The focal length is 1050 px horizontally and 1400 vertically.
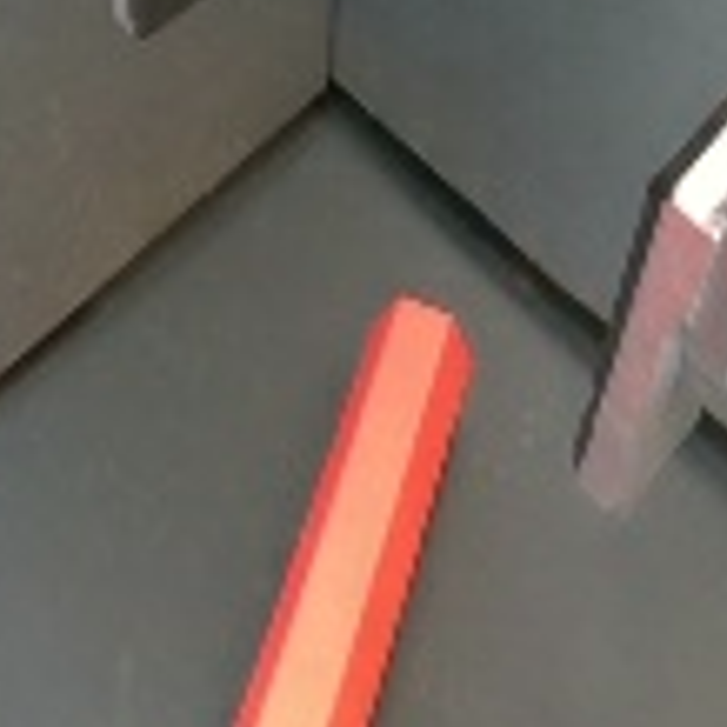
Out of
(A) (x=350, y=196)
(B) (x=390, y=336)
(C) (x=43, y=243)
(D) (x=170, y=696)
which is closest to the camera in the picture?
(D) (x=170, y=696)

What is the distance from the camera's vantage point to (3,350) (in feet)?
1.115

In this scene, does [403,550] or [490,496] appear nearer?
[403,550]

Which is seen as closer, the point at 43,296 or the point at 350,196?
the point at 43,296

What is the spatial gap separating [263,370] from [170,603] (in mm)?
72

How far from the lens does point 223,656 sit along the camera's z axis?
304mm

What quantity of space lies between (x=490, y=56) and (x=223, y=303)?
4.60 inches

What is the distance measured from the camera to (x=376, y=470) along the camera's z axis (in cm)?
30.2

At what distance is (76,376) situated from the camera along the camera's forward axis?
1.146 feet

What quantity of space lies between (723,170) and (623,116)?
0.258 metres

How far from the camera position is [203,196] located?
15.33 inches

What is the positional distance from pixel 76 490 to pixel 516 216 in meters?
0.168

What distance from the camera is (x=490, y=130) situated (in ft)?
1.247

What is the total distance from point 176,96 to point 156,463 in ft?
0.339

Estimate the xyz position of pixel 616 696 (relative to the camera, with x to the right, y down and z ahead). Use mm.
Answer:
(73, 73, 305)

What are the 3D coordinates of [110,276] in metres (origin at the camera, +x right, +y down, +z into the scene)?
(-0.088, -0.023, 0.360)

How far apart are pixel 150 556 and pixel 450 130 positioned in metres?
0.162

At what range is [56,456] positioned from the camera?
1.096ft

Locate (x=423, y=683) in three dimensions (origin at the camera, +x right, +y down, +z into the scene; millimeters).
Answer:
(17, 70, 303)

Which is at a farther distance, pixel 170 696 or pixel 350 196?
pixel 350 196

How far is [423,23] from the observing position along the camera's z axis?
0.393 metres

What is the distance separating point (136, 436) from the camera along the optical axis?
0.339 metres

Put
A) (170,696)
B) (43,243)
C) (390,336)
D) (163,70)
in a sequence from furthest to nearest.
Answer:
(163,70) > (43,243) > (390,336) > (170,696)
